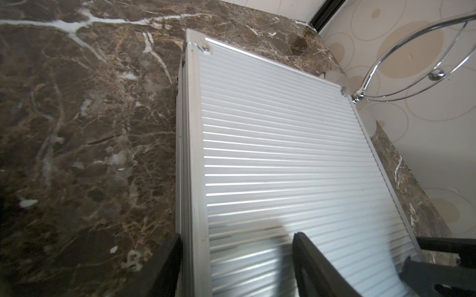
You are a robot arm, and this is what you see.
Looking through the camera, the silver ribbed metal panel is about 12.1 cm away.
